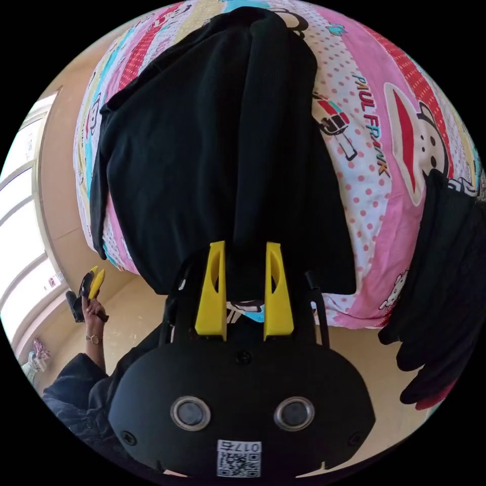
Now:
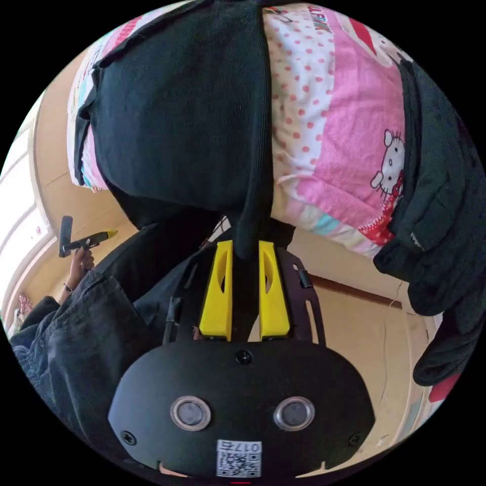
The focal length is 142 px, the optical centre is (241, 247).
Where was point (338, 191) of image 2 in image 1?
[358, 318]
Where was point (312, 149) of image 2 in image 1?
[346, 301]
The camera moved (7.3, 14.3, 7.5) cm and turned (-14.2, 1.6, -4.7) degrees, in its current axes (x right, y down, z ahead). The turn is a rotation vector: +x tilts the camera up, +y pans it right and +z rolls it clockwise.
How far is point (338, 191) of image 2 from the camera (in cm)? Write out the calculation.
In image 1: (358, 318)
Lens distortion: too large to triangulate
Depth by eye ≈ 12.1 cm
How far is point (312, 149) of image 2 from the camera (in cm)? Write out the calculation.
In image 1: (346, 301)
Lens distortion: too large to triangulate
Depth by eye ≈ 11.0 cm
